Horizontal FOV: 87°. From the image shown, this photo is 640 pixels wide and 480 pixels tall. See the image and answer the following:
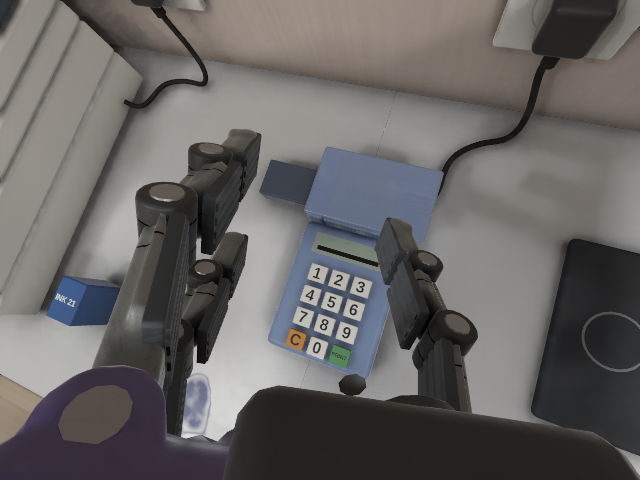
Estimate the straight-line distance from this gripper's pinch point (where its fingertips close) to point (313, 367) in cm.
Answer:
21.8

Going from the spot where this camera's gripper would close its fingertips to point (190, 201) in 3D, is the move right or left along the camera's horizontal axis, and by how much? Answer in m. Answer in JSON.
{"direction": "left", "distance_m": 0.032}

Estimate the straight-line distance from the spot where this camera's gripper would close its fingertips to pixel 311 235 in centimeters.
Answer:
17.0

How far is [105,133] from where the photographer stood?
0.418m

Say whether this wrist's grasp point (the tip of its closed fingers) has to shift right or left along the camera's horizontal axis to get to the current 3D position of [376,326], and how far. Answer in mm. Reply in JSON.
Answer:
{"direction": "right", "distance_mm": 51}

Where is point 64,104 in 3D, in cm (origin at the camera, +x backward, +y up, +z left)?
(-36.5, 14.8, 27.8)

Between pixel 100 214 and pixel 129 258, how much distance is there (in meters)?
0.077

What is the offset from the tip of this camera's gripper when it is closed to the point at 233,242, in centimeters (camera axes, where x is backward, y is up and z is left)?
(-1.1, -0.1, 4.1)

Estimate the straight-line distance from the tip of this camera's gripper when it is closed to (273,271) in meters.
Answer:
0.215

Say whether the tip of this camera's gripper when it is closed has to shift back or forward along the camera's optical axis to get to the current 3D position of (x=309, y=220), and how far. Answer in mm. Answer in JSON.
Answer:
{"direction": "forward", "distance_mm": 211}

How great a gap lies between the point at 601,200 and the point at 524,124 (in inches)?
3.94

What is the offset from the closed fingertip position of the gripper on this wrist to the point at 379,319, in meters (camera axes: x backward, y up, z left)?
(-0.141, -0.070, -0.054)

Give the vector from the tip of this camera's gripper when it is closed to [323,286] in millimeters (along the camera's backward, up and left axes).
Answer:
(-157, -43, -5)

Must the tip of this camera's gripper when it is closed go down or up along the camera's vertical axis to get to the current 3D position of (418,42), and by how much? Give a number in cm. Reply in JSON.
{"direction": "up", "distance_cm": 17.8}

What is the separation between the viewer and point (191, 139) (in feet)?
1.377

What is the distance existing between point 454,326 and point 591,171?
314 millimetres

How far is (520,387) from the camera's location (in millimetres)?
293

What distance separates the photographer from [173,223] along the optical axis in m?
0.078

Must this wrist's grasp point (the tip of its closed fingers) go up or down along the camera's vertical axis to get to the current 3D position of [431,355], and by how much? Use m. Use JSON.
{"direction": "down", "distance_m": 0.037}

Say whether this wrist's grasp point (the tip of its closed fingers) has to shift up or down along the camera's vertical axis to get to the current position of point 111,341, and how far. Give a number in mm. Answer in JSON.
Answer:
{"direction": "down", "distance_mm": 17}
